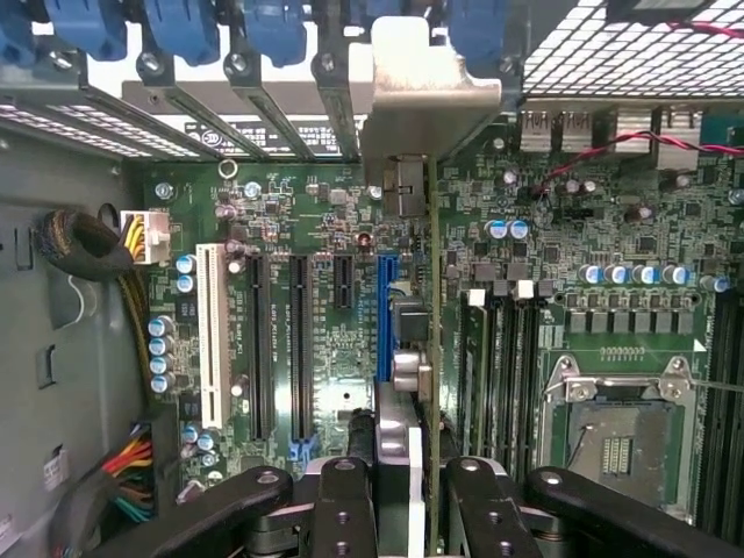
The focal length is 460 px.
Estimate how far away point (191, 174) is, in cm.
21.3
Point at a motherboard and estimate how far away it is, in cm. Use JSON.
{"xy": [570, 295], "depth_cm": 21.9}
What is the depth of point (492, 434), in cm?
22.6
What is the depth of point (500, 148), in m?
0.202
